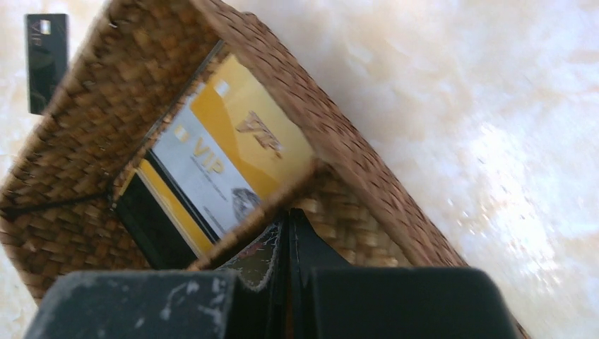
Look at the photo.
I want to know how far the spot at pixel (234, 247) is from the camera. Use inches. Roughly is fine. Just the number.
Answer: 6
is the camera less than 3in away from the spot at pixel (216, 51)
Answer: no
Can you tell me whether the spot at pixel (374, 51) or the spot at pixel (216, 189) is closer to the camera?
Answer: spot at pixel (374, 51)
